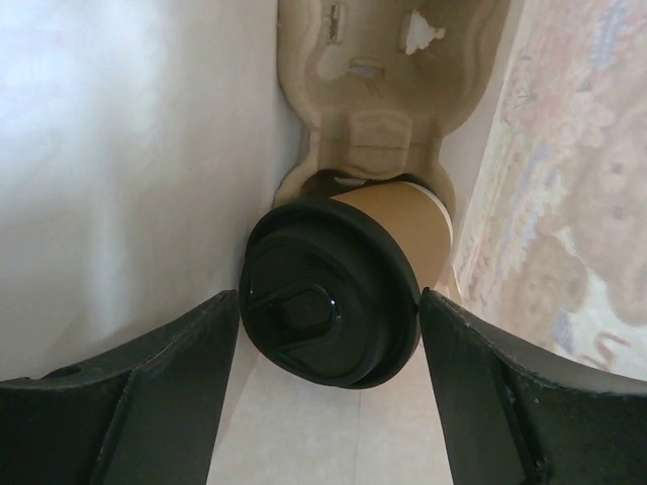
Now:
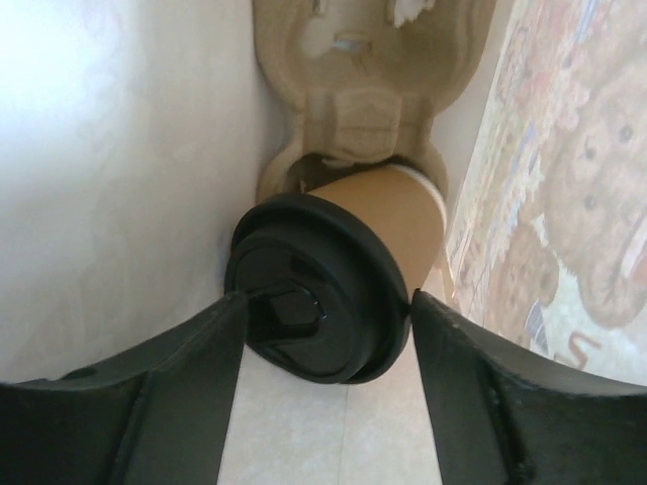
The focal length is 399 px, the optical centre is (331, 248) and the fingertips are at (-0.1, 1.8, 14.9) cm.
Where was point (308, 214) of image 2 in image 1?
[324, 214]
